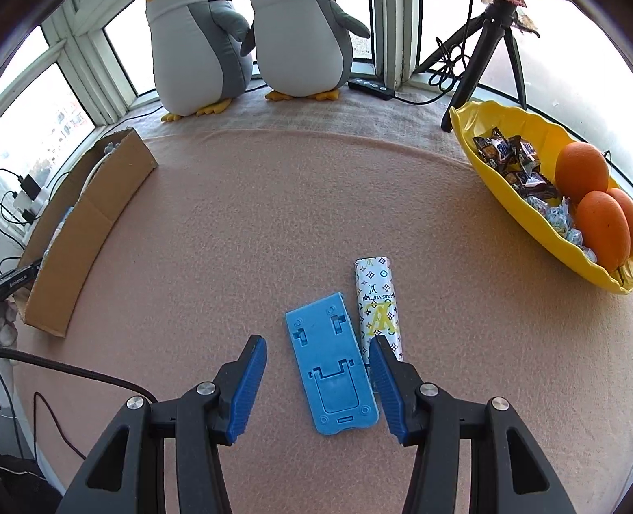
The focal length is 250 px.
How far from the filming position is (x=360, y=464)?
4.10 inches

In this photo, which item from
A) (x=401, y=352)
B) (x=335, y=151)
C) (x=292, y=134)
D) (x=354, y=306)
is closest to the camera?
(x=401, y=352)

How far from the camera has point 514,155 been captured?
162mm

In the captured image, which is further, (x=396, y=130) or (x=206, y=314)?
(x=396, y=130)

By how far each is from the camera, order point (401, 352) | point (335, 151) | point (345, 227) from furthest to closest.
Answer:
point (335, 151)
point (345, 227)
point (401, 352)

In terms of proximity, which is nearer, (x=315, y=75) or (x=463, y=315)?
(x=463, y=315)

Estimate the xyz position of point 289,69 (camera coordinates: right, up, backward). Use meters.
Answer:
(-0.033, 0.239, -0.251)

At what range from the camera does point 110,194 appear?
8.12 inches

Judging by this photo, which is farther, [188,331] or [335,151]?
[335,151]

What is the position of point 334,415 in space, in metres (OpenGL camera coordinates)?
(0.010, -0.084, -0.114)

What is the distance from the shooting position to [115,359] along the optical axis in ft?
0.491

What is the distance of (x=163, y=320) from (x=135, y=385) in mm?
60

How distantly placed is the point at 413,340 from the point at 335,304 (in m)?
0.053

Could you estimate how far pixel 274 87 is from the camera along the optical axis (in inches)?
11.26

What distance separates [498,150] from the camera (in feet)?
0.528

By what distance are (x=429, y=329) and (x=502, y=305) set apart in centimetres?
6.1

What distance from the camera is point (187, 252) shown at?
0.619 feet

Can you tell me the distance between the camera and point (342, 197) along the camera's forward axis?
0.638 ft

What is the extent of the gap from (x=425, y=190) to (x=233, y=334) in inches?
7.22

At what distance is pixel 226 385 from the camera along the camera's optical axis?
74 mm

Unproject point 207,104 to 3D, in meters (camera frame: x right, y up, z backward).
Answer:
(-0.168, 0.242, -0.313)

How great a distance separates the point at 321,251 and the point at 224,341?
0.295ft

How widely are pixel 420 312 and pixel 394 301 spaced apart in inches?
0.84
